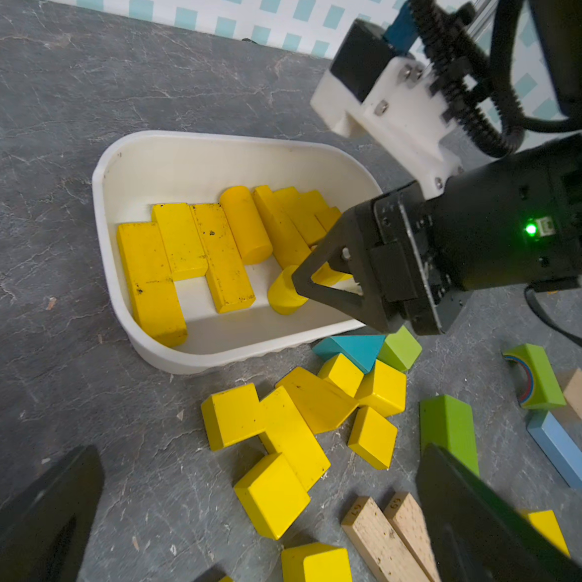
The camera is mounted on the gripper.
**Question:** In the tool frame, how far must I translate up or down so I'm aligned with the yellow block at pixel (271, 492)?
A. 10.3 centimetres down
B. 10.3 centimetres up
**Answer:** A.

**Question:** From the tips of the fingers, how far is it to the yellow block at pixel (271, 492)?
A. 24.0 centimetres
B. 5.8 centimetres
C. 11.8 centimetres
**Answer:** C.

